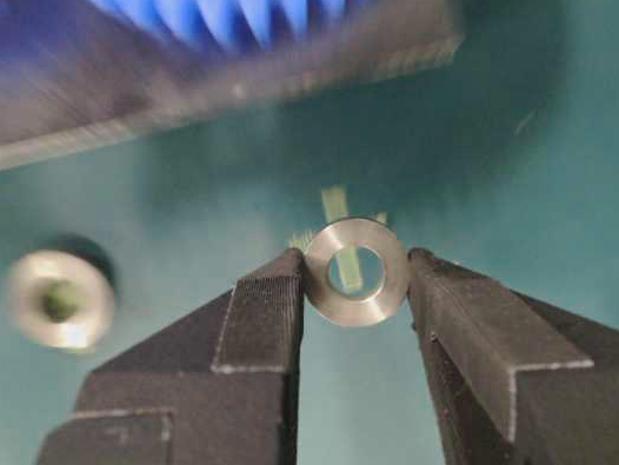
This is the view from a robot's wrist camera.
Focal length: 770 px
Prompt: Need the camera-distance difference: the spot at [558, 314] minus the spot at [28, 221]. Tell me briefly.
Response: Approximately -0.093 m.

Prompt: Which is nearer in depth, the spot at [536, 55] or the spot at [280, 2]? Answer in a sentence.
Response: I'd say the spot at [280, 2].

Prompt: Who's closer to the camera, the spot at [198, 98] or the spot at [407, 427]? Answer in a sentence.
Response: Pretty sure it's the spot at [198, 98].

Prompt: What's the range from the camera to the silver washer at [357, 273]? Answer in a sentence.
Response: The depth is 0.202 m.

